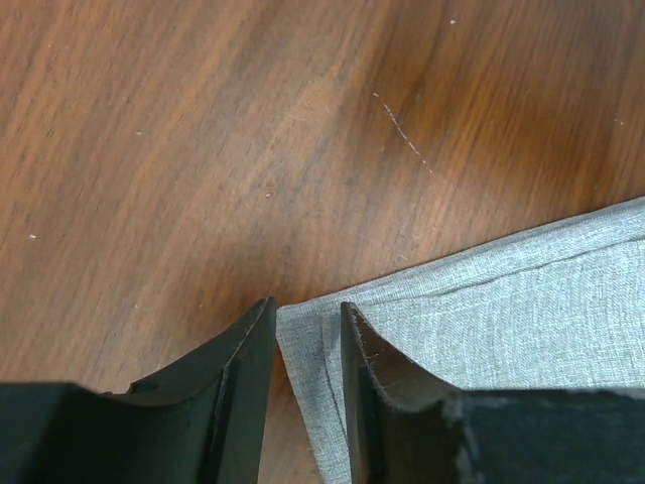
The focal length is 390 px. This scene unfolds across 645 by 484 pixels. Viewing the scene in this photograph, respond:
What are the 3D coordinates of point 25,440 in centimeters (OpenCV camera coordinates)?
(-2.4, 1.5, 3.0)

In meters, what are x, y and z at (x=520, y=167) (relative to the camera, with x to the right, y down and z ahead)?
(0.092, -0.037, 0.187)

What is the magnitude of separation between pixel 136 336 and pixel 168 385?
101 millimetres

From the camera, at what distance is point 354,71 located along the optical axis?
0.175 metres

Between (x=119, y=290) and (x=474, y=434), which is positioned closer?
(x=474, y=434)

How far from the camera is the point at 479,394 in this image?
1.32 inches

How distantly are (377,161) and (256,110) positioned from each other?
5.7 cm

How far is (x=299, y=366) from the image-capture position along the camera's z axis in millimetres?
168

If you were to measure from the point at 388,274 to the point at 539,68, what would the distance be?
0.126 meters

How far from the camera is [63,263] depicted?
0.156 meters

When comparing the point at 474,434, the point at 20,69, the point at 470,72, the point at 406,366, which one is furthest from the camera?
the point at 470,72

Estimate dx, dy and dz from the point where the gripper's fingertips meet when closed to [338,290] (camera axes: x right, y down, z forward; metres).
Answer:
(0.012, -0.004, 0.025)

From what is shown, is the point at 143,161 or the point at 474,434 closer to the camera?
the point at 474,434

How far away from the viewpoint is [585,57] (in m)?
0.194

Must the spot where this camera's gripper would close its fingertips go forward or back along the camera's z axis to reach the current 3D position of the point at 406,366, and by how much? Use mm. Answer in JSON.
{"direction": "back", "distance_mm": 62}

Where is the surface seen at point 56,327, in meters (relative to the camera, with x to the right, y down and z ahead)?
(-0.109, 0.033, 0.155)

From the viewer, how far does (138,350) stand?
0.160m

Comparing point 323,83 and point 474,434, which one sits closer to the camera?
point 474,434

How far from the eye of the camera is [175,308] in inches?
6.39

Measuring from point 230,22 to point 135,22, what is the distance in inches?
1.51

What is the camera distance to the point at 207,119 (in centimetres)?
16.4

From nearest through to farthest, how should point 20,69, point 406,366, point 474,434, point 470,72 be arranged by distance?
point 474,434
point 406,366
point 20,69
point 470,72

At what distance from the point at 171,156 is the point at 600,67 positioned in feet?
0.691

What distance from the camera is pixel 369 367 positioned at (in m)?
0.086

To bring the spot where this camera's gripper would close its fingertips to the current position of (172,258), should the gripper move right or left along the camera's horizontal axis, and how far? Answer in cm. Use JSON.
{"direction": "left", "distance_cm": 5.7}

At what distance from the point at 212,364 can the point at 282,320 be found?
0.266 feet

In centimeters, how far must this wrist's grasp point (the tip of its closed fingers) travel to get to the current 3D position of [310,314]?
2.1
